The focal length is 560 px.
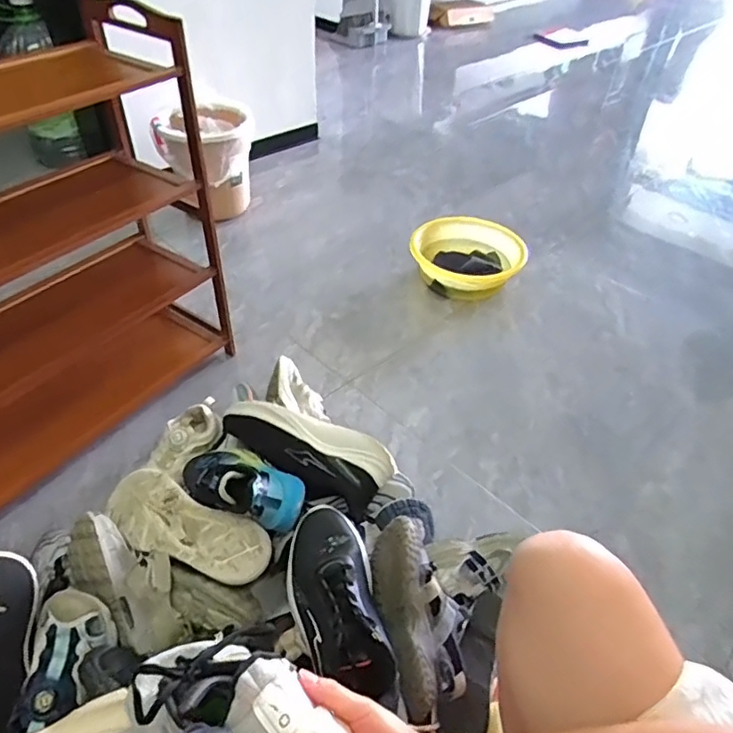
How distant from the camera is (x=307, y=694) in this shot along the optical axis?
1.338 ft

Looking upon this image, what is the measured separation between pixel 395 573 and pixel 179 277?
728 millimetres

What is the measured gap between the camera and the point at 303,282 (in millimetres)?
1477

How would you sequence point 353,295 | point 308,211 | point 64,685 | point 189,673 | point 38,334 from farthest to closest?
point 308,211 > point 353,295 > point 38,334 > point 64,685 > point 189,673

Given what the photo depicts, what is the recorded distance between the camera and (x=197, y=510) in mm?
834

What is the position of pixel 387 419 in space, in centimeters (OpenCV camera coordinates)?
(4.1, 10.3, 109.5)

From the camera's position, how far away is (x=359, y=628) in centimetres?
66.6

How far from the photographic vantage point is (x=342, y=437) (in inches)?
33.14

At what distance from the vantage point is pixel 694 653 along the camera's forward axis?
81.8cm

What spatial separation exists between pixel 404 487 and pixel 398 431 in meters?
0.17

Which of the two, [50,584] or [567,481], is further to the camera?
[567,481]

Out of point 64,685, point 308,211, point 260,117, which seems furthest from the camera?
point 260,117

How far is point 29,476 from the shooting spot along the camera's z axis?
1002 mm

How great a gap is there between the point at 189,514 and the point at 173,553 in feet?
0.19

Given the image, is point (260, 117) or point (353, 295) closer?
point (353, 295)

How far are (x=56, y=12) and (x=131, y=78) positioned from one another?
33.79 inches

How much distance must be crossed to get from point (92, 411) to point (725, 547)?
3.802 ft

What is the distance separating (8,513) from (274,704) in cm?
80.8

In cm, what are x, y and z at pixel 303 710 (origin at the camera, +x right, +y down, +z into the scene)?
(-4.4, 23.9, 39.0)

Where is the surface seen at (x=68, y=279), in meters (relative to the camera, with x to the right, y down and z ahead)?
(-0.557, -0.162, 1.046)

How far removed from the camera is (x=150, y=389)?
1160 millimetres

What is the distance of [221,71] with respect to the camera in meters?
2.06

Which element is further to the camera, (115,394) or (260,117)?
(260,117)
